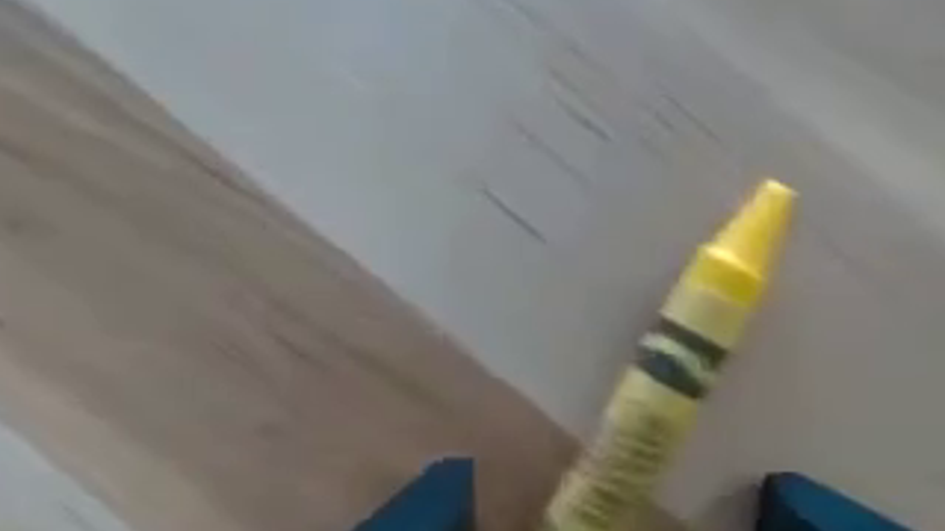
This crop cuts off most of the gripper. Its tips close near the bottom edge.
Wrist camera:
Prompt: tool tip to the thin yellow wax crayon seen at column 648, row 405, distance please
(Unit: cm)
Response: 1.2 centimetres

